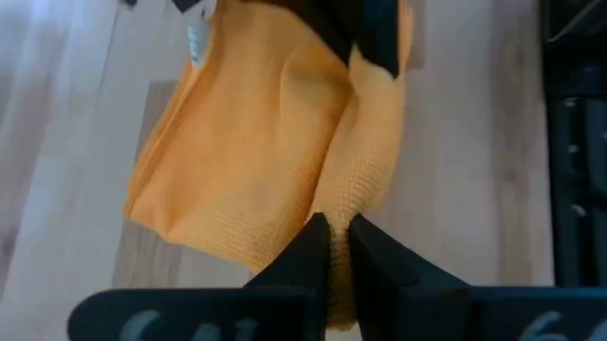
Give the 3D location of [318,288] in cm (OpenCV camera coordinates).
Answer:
(0.2, 2.2, 5.8)

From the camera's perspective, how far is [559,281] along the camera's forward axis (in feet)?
0.434

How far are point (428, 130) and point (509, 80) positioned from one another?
4.7 centimetres

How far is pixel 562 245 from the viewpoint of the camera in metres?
0.134

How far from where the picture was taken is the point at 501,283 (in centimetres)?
13.8

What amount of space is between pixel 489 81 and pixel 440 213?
72mm

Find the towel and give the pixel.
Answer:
(256, 142)

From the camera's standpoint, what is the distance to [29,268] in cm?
20.9

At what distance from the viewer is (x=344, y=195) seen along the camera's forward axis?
0.095 m

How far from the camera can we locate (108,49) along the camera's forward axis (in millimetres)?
230

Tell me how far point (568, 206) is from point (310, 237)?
0.420 ft

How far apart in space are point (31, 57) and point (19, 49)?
0.060 feet

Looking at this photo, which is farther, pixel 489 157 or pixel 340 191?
pixel 489 157

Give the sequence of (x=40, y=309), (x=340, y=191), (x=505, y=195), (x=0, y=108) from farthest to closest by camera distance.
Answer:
(x=0, y=108) → (x=40, y=309) → (x=505, y=195) → (x=340, y=191)

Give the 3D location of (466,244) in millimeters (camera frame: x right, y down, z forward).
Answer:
(76, 34, 145)

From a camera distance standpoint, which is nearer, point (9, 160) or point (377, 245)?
point (377, 245)

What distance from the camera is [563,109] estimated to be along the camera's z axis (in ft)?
0.467

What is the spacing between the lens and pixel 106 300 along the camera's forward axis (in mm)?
35
